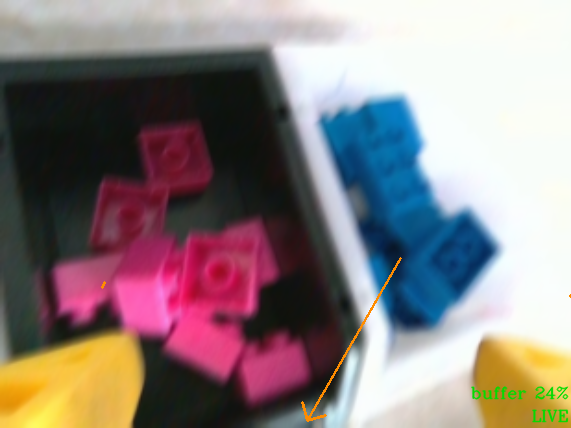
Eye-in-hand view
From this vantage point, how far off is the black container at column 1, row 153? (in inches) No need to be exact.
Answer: 6
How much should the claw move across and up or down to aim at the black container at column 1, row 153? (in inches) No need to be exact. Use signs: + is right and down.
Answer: -4, -1
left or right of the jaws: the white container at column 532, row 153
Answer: right
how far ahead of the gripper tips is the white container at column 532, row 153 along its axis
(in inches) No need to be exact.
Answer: 11
